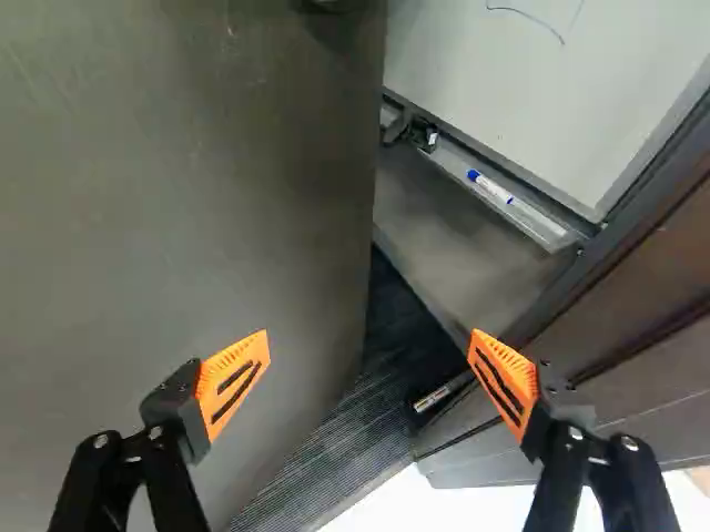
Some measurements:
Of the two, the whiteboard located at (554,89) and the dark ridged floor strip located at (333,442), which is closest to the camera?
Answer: the whiteboard
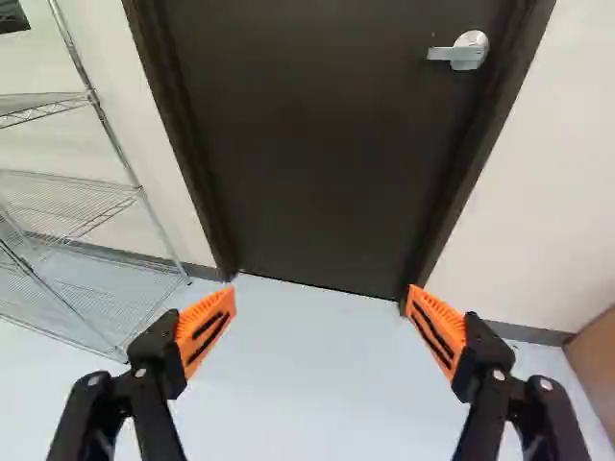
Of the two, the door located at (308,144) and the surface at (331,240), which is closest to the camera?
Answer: the door located at (308,144)
